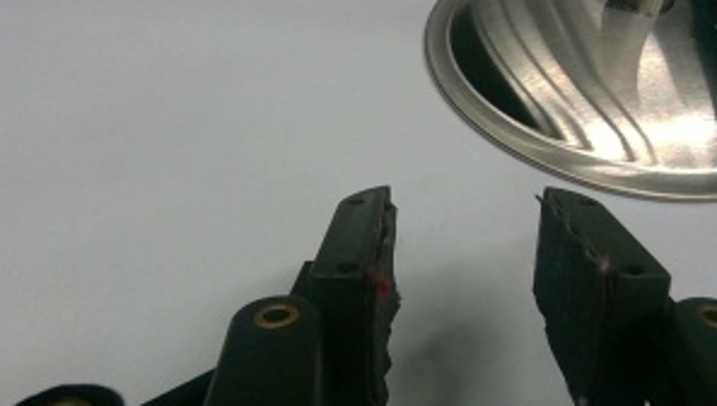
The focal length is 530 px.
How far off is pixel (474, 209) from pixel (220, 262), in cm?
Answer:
6.9 cm
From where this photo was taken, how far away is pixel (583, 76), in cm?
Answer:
17.0 cm
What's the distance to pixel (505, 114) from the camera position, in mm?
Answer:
162 mm
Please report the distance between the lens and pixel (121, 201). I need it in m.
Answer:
0.155 m
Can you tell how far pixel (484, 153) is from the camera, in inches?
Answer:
6.2 in
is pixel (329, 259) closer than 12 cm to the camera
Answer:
yes
